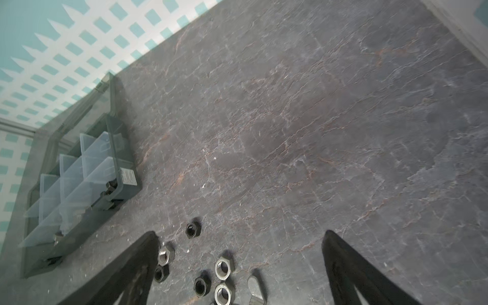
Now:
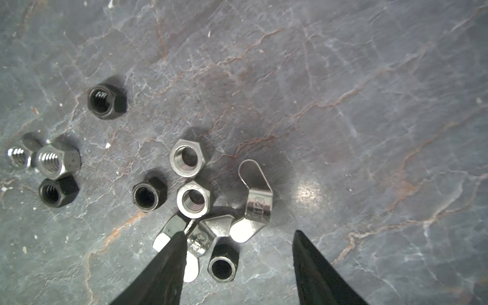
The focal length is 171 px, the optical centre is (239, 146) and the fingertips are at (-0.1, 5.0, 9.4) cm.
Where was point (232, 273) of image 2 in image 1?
out of view
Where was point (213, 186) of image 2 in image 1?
[235, 288]
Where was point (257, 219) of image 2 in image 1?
out of view
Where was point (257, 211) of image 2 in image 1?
out of view
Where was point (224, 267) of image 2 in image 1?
out of view
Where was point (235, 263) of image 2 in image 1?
out of view
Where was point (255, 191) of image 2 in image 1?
[254, 298]
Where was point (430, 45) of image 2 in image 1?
[347, 226]
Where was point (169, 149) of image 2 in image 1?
[215, 260]
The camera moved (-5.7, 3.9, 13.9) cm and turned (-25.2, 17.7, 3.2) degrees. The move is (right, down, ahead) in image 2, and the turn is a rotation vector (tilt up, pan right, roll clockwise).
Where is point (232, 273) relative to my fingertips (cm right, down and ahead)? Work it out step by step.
Same point in image 1: out of view, so can't triangulate
Estimated depth ~ 12.1 cm
Right of the camera ~ -0.5 cm
Down from the camera ~ 8.4 cm
From the fingertips = (right, down, depth) - fingertips = (-0.5, 8.4, 12.1) - (-0.1, 5.0, 9.4) = (-0.4, 3.4, 2.7) cm
Would closing now pinch that exact spot? no
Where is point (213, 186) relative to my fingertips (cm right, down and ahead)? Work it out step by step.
Same point in image 1: (235, 288)
Lens distortion: small, but non-square pixels can throw off triangulation
Estimated depth ~ 12.8 cm
Right of the camera ~ -1.9 cm
Down from the camera ~ 2.8 cm
From the fingertips = (right, down, depth) - fingertips = (-1.9, 2.8, 12.8) - (-0.1, 5.0, 9.4) = (-1.8, -2.2, 3.4) cm
Would closing now pinch that exact spot? no
